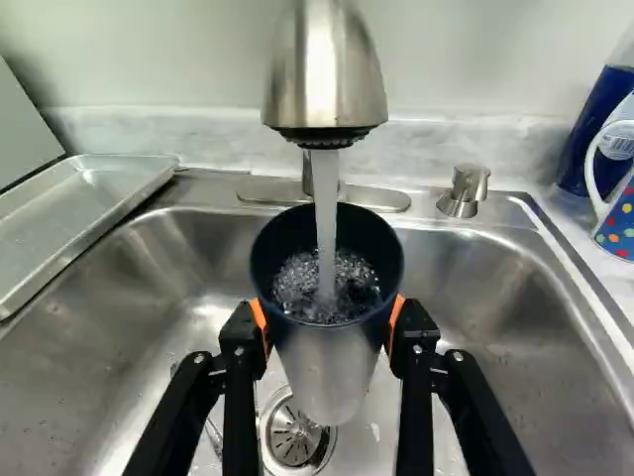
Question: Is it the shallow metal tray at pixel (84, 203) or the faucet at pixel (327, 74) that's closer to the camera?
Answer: The faucet

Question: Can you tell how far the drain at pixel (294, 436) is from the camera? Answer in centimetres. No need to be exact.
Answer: 33 centimetres

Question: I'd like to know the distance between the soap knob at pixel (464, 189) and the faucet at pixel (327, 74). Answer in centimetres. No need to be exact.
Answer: 29 centimetres

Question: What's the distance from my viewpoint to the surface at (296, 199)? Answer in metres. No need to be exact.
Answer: 0.35 metres

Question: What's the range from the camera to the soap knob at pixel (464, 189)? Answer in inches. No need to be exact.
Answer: 12 inches

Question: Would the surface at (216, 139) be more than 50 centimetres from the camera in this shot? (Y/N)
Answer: N

